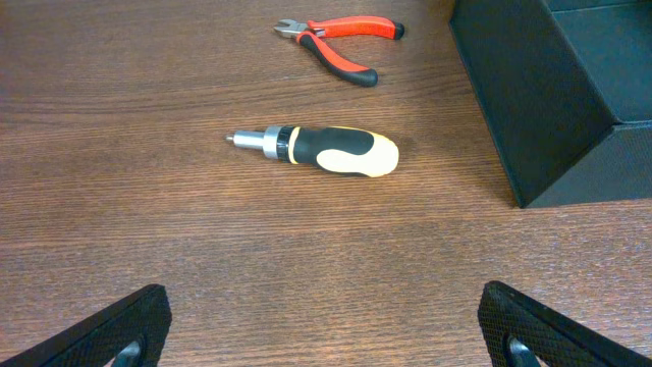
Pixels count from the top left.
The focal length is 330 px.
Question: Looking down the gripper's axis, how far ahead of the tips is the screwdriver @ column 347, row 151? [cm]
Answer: about 11.5 centimeters

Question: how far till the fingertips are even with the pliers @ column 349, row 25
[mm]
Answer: about 240 millimeters

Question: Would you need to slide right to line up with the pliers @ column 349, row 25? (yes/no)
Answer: yes

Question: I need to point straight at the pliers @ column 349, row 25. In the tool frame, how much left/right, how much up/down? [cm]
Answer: right 1.9 centimeters, up 7.0 centimeters

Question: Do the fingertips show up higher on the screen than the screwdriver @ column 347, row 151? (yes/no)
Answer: no

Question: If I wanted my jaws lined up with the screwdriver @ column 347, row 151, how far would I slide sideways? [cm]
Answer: right 1.3 centimeters

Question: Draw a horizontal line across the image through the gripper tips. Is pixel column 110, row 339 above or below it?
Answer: below

